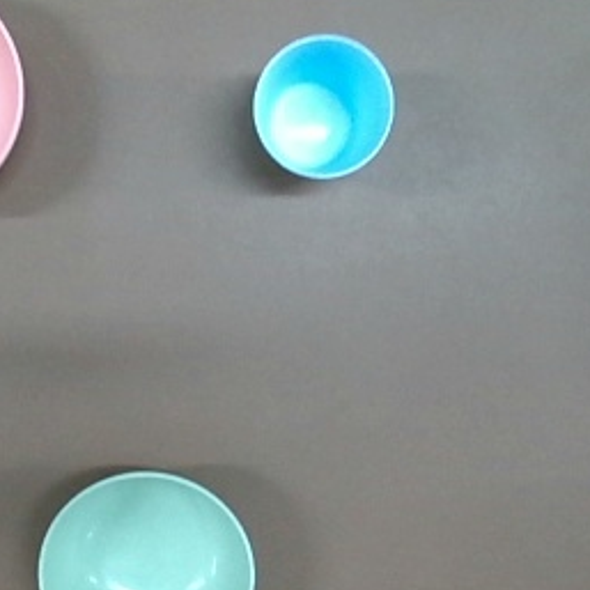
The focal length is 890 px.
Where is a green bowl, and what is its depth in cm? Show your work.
Pixel: (150, 572)
Edges: (37, 575), (255, 575)
Span in the image = 255 - 37 = 218 px
Physical span: about 14.0 cm
Distance from the camera = focal length * physical span / span in the image = 890 * 14.0 / 218 = 57.2 cm
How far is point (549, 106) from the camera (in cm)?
56.4
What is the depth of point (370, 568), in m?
0.608
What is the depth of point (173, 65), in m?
0.560
